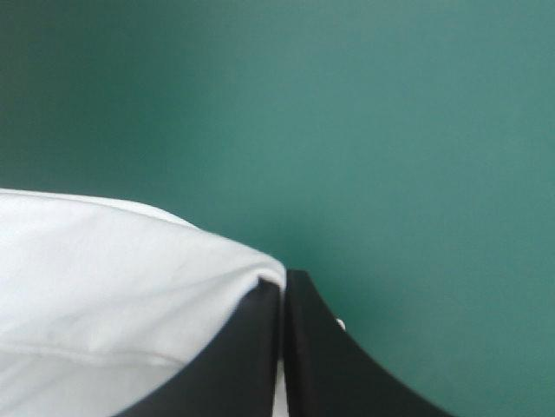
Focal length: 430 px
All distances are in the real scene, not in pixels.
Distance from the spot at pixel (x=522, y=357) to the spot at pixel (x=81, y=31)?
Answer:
10.8 inches
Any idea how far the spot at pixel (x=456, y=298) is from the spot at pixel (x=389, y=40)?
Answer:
5.3 inches
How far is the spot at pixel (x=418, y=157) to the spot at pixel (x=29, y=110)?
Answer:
8.0 inches
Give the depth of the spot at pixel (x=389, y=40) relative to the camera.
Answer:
9.0 inches
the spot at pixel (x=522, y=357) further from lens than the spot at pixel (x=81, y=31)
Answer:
No
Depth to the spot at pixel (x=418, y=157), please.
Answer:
8.5 inches
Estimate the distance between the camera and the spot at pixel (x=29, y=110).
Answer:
9.0 inches
